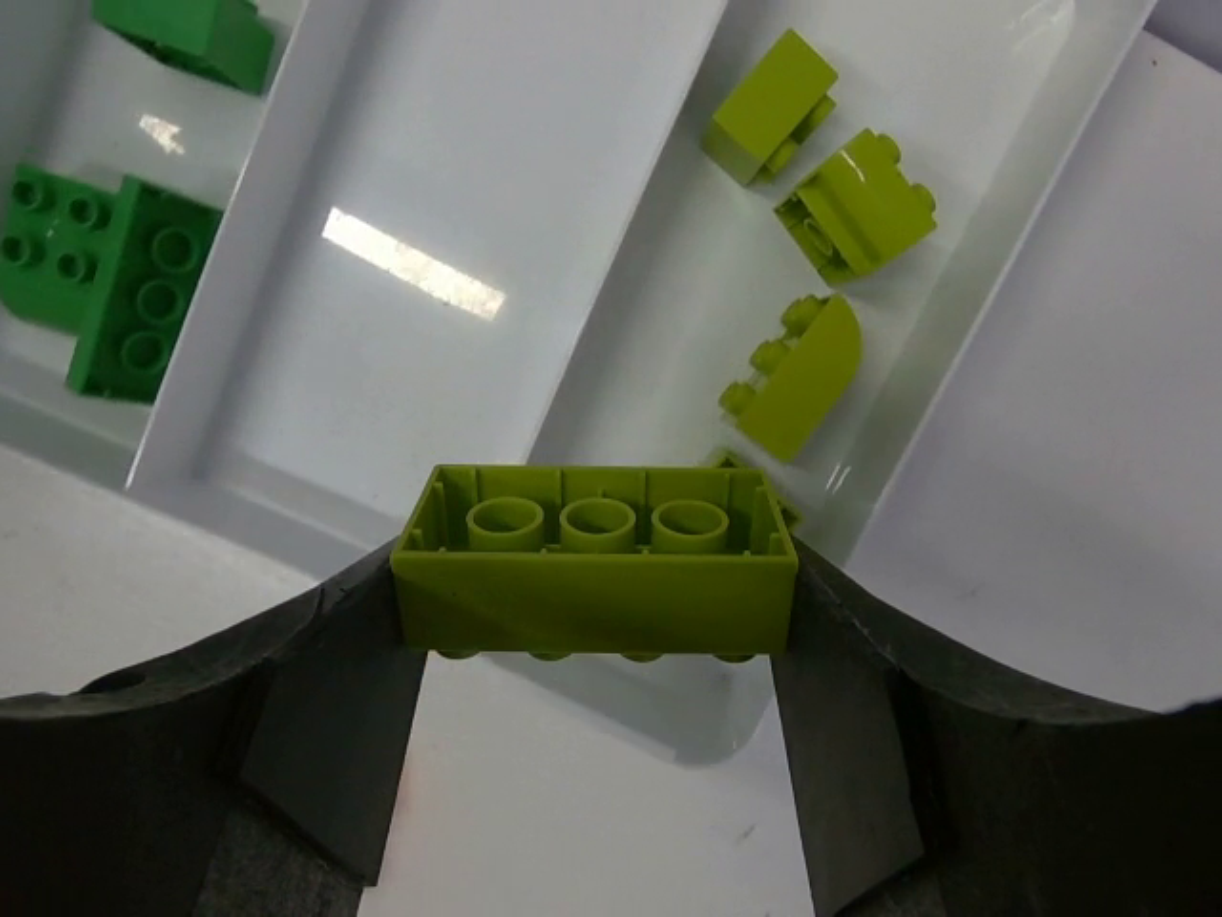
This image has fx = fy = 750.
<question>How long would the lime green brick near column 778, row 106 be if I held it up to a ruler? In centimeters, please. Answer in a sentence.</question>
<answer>My estimate is 3.9 cm.</answer>
